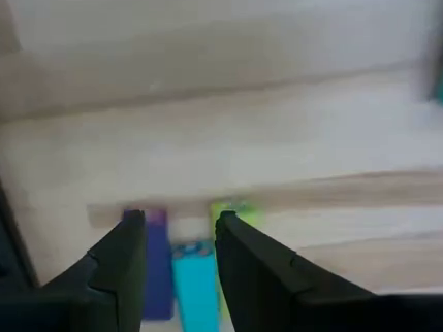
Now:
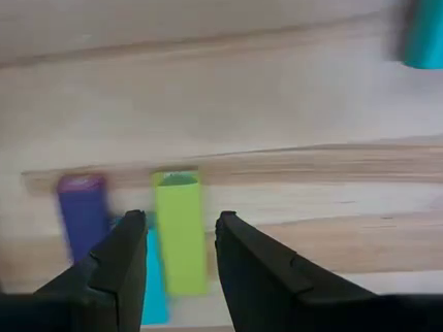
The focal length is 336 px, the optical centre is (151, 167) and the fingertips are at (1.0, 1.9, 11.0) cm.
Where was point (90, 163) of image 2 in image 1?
[151, 195]
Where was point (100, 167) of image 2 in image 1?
[162, 199]
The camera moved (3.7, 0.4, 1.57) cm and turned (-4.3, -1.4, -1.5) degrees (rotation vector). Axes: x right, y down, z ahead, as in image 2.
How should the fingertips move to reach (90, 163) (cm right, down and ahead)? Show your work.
In image 1: (151, 195)
Lens distortion: small
Corrected for the turn = (151, 195) rotated by (4.3, 1.4, 1.5) degrees = (159, 170)
Disparity in x = 159 - 90 = 69 px
Pixels from centre = 159 - 151 = 8 px
Depth = (focal length · move right - pixels from centre · move ahead) / disparity = (336 · 3.7 - 8 · 1.57) / 69 = (1243.2 - 12.56) / 69 = 1230.64 / 69 = 17.8 cm
Right of the camera = (x - centre x) · depth / focal length = (90 - 151) · 17.8 / 336 = -3.2 cm
Down from the camera = (y - centre y) · depth / focal length = (163 - 167) · 17.8 / 336 = -0.2 cm
From the fingertips = (right, down, depth) - fingertips = (-3.2, -0.2, 17.8) - (1.0, 1.9, 11.0) = (-4.2, -2.1, 6.8) cm
Between the fingers? no
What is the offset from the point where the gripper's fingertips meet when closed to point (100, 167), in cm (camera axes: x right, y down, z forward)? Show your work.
In image 1: (162, 199)
Lens distortion: small
Corrected for the turn = (162, 199) rotated by (4.3, 1.4, 1.5) degrees = (170, 174)
Disparity in x = 170 - 100 = 70 px
Pixels from centre = 170 - 151 = 19 px
Depth = (focal length · move right - pixels from centre · move ahead) / disparity = (336 · 3.7 - 19 · 1.57) / 70 = (1243.2 - 29.83) / 70 = 1213.37 / 70 = 17.3 cm
Right of the camera = (x - centre x) · depth / focal length = (100 - 151) · 17.3 / 336 = -2.6 cm
Down from the camera = (y - centre y) · depth / focal length = (167 - 167) · 17.3 / 336 = 0.0 cm
From the fingertips = (right, down, depth) - fingertips = (-2.6, 0.0, 17.3) - (1.0, 1.9, 11.0) = (-3.6, -1.9, 6.3) cm
Between the fingers? no
